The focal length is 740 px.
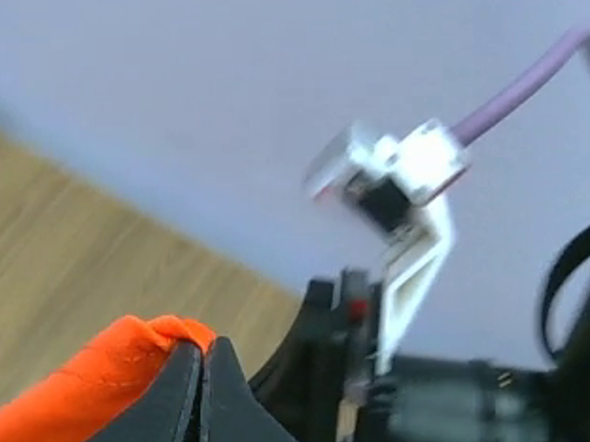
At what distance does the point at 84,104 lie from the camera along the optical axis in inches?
32.14

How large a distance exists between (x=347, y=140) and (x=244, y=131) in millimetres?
520

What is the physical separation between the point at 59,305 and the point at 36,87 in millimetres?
280

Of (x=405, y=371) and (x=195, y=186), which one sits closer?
(x=405, y=371)

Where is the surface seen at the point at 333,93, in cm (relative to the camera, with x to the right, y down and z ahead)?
(3.5, -11.9, 70.3)

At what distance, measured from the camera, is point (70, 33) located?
76.9cm

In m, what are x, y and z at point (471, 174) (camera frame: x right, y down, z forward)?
(0.162, -0.042, 0.703)

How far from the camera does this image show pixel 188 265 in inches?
30.53

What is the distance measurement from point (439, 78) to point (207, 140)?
0.838 feet

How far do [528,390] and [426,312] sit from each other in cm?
56.0

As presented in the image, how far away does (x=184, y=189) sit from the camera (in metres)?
0.84

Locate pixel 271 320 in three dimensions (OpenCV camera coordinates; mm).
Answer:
(-25, 103, 762)

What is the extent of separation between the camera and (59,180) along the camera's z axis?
2.614 ft

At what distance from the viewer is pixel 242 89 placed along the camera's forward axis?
736 mm

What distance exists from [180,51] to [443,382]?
549 millimetres

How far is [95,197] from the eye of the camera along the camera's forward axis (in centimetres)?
79.6

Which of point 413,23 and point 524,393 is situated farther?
point 413,23

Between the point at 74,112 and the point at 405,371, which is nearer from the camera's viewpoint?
the point at 405,371

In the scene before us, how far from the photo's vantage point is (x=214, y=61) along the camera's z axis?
72.8 centimetres

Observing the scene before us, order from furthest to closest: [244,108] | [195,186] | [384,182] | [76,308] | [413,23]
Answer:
[195,186] → [244,108] → [76,308] → [413,23] → [384,182]

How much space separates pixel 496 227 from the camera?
2.382ft

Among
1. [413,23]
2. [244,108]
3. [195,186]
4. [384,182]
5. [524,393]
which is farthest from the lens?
[195,186]

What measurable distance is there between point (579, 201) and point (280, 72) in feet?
0.97
